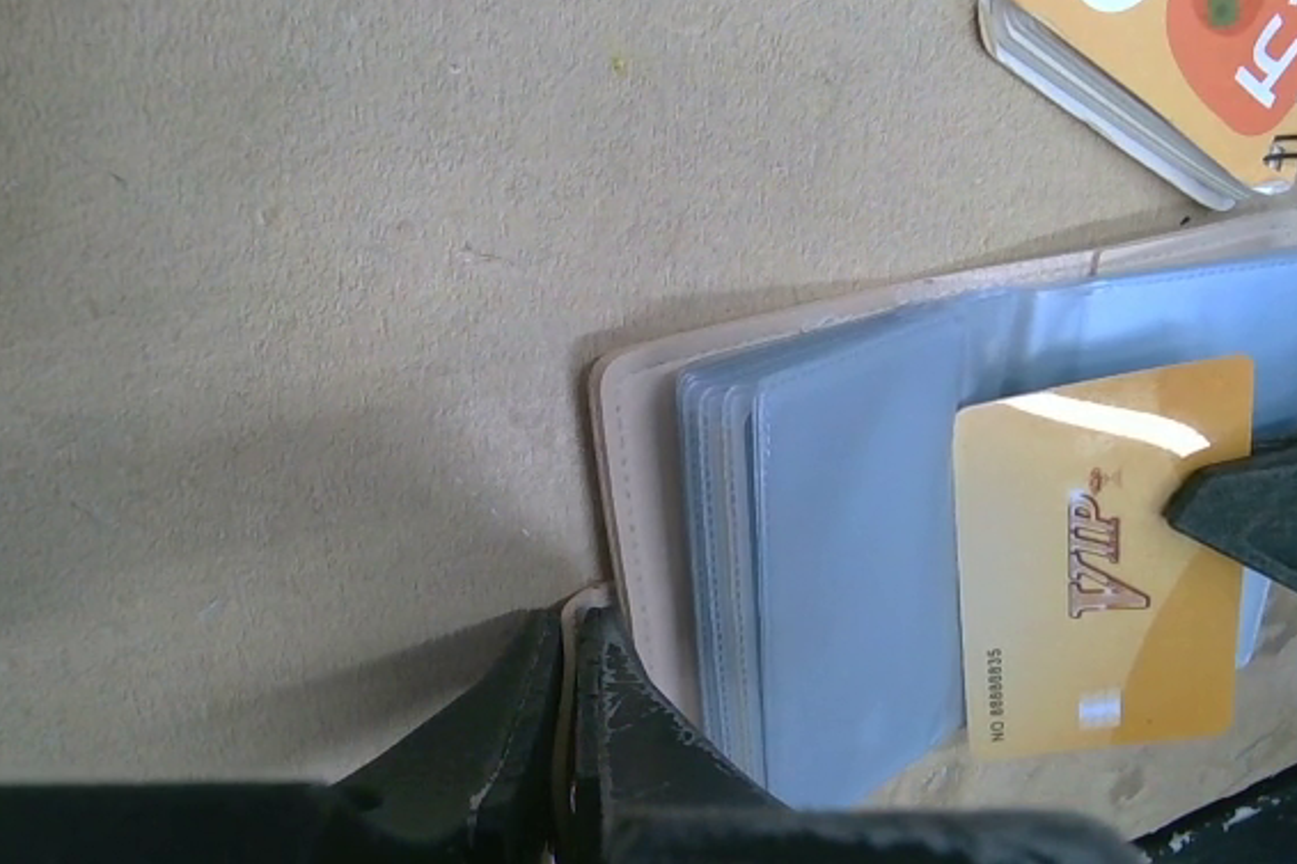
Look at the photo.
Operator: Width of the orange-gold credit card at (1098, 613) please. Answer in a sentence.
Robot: In reality, the orange-gold credit card at (1098, 613) is 0.049 m wide.
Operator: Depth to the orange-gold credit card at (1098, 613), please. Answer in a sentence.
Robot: The camera is separated from the orange-gold credit card at (1098, 613) by 0.175 m.
